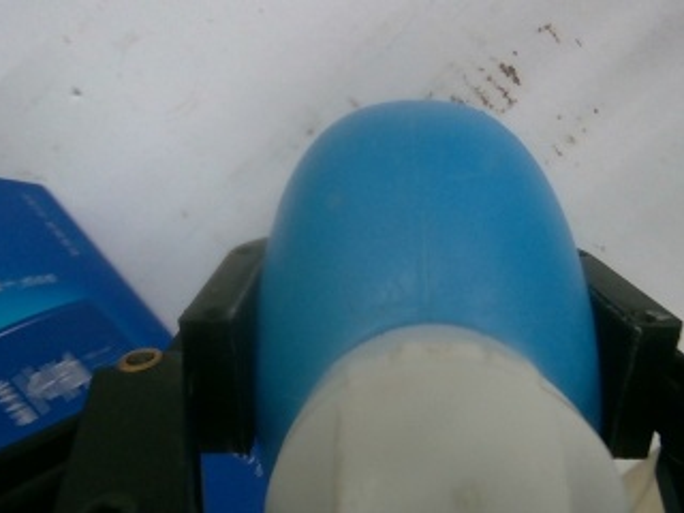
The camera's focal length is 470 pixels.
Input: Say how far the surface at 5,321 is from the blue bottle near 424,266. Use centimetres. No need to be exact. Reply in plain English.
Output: Taking depth into account, the surface at 5,321 and the blue bottle near 424,266 are 20 cm apart.
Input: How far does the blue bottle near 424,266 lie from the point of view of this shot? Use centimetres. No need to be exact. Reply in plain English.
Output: The z-distance from the camera to the blue bottle near 424,266 is 7 cm.
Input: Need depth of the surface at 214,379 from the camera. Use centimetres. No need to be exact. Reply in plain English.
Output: The surface at 214,379 sits 8 cm from the camera.
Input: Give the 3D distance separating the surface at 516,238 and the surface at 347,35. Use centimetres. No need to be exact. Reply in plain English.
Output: Measured point to point, the surface at 516,238 and the surface at 347,35 are 24 cm apart.
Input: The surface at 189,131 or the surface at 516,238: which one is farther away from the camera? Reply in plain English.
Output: Of the surface at 189,131 and the surface at 516,238, the one sitting further away is the surface at 189,131.
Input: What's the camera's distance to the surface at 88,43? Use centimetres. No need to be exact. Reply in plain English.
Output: The surface at 88,43 is at a depth of 29 cm.
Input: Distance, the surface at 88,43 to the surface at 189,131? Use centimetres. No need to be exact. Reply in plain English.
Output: The actual distance between the surface at 88,43 and the surface at 189,131 is close to 8 cm.
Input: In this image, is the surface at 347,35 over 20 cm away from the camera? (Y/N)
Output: Y
